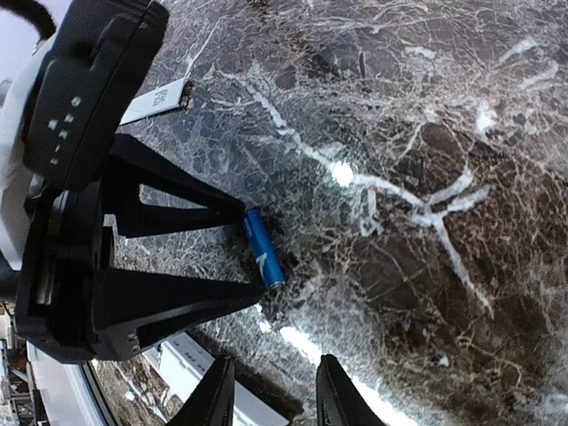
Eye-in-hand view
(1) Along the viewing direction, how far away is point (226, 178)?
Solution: 190mm
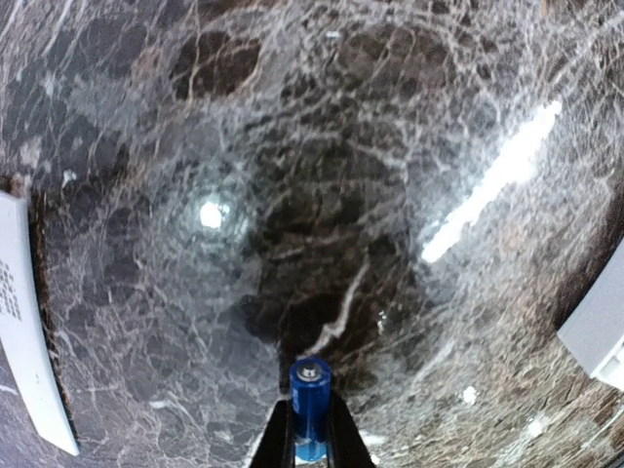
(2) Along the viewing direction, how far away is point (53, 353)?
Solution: 98mm
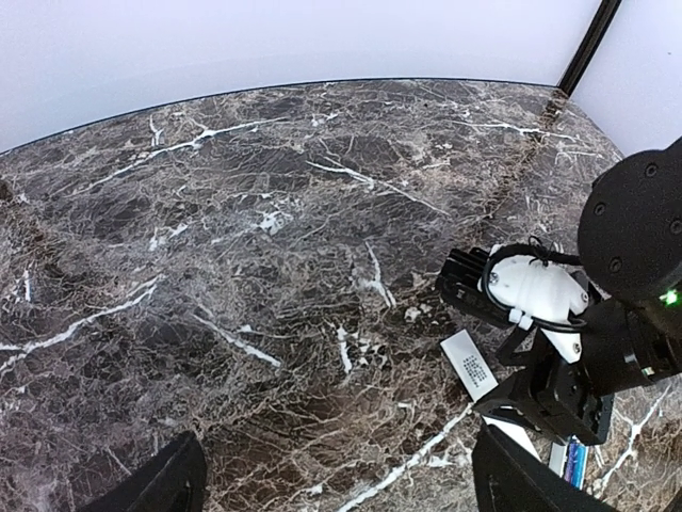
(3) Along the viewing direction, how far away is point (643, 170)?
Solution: 97mm
